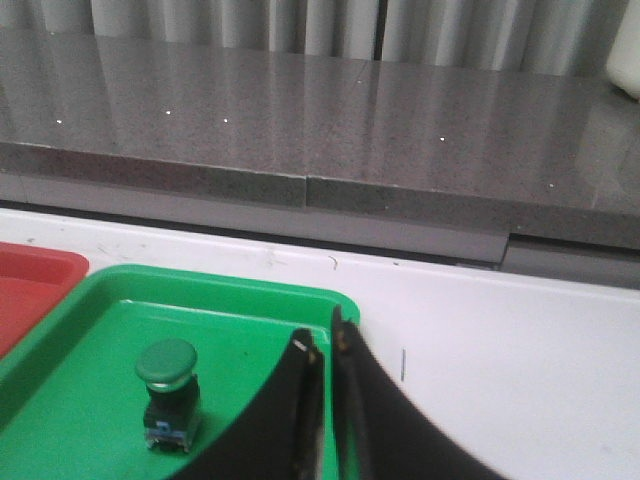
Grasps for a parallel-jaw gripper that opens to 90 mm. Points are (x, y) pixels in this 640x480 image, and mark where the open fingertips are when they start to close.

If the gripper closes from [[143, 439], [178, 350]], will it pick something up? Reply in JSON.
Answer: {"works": true}

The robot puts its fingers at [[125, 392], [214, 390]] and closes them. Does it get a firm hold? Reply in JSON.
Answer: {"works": true}

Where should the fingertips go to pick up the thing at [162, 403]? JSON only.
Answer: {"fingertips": [[123, 402], [216, 380]]}

